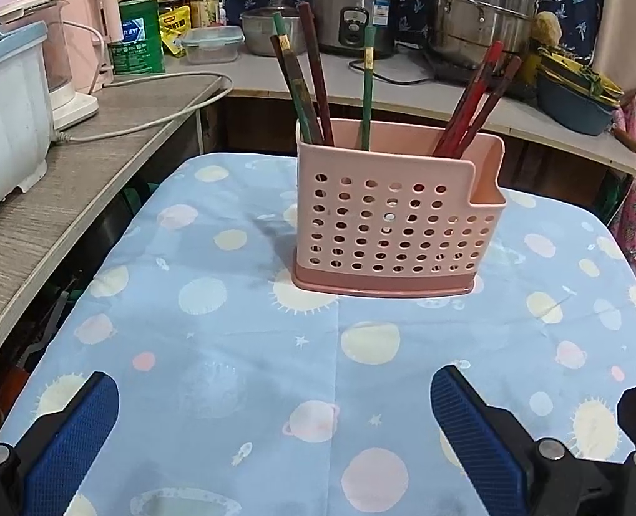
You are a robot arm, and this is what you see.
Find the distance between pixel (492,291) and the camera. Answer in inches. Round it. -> 15 in.
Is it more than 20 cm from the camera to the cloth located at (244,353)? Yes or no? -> Yes.
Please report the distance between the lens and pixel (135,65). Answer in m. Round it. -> 0.66 m.
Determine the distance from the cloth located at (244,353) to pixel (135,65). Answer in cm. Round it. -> 68 cm.
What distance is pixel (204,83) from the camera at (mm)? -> 617 mm.
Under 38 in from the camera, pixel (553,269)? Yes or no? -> Yes.
